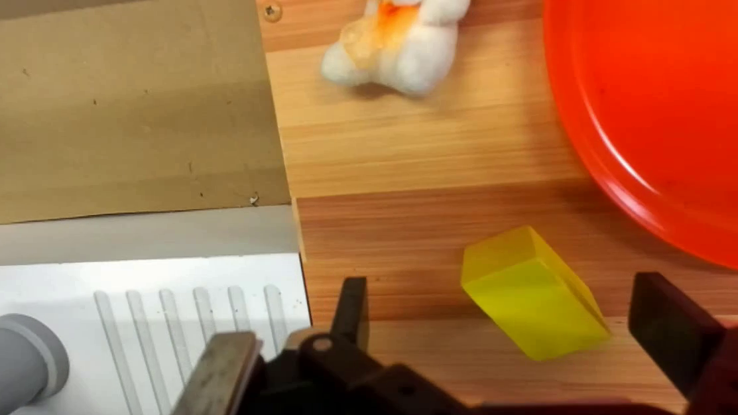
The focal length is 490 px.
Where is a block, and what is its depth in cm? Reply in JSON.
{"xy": [526, 289], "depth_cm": 17.1}
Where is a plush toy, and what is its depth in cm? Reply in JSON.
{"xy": [394, 48], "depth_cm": 15.9}
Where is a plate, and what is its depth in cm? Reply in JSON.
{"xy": [697, 81], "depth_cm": 16.8}
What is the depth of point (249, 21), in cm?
28.0
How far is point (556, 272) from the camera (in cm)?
17.2
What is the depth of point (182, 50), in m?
0.291
